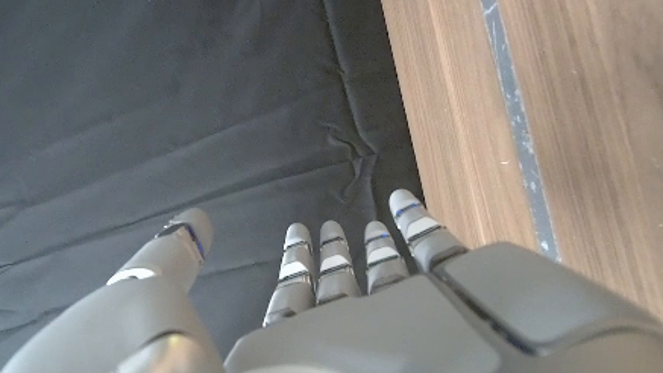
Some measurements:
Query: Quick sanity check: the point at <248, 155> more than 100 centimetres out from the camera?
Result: No.
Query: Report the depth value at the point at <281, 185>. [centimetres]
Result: 49.4 centimetres.
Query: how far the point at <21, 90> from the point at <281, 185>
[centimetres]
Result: Straight line: 50.7 centimetres.
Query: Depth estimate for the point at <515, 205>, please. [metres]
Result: Maybe 0.272 metres.
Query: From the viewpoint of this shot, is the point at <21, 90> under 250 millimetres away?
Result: No.
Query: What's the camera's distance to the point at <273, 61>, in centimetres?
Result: Estimated at 53.2 centimetres.
